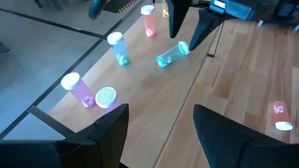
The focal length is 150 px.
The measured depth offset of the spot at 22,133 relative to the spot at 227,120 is 1.25 metres.
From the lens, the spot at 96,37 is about 2.07 metres away.
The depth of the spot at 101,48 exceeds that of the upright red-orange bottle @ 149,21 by 1.59 metres.
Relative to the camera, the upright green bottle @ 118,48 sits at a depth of 0.26 metres.
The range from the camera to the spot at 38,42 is 2.19 metres.
